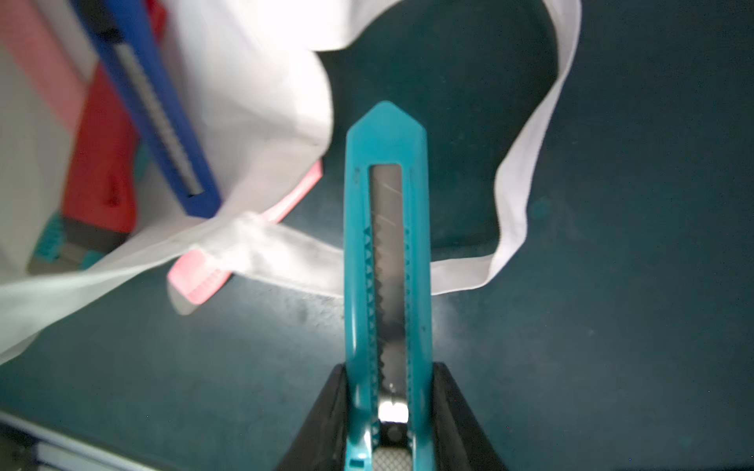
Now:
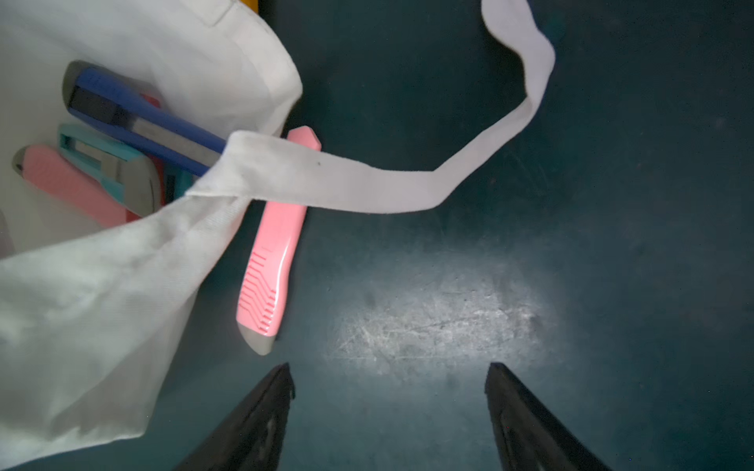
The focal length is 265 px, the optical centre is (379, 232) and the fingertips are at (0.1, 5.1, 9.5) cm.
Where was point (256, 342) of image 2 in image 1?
[180, 303]
